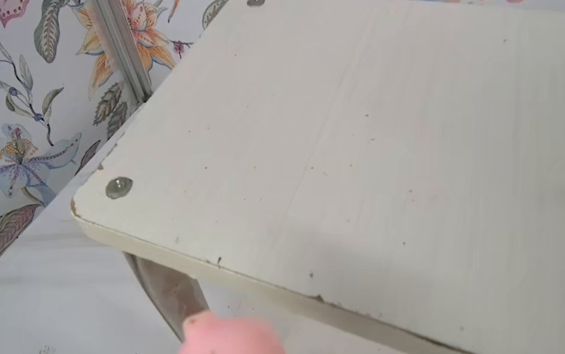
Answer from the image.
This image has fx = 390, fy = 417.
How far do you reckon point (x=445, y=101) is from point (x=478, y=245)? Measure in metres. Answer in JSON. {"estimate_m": 0.075}
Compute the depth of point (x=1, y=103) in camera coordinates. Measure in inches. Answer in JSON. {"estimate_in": 23.0}
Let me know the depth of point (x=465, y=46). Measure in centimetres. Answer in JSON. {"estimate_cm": 22.2}
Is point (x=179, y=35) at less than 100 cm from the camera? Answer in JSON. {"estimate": true}
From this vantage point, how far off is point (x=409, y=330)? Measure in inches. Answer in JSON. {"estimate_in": 4.9}
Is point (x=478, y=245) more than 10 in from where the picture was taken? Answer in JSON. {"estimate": false}
